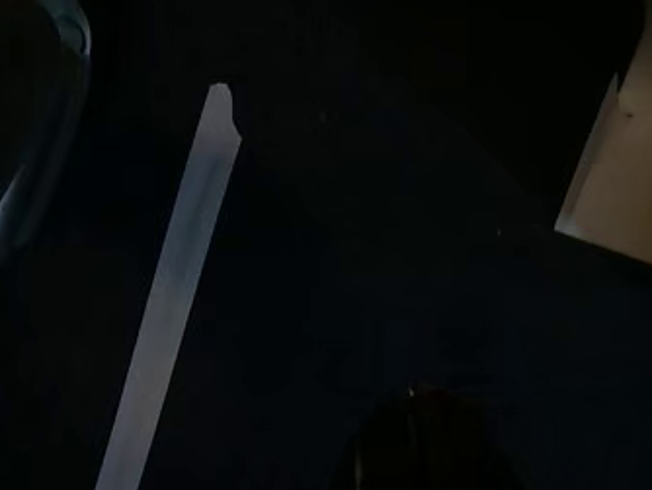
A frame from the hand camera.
What's the distance from my viewpoint to the spot at x=547, y=367, in metres?
Answer:
0.634 m
depth of the spot at x=166, y=317
Report lengths in metres.
Answer:
0.595 m
How far does the spot at x=207, y=410 lie from the point of view of this shot, in metres?
Answer:
0.609 m
How far is the spot at x=219, y=381 from where the picture was taken, in metres?
Answer:
0.607 m
How far does the camera sit from the spot at x=531, y=313, in metres?
Answer:
0.627 m
